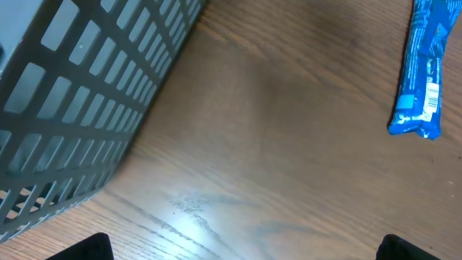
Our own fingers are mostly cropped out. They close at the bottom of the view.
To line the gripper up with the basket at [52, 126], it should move 11 cm to the left and 1 cm up.
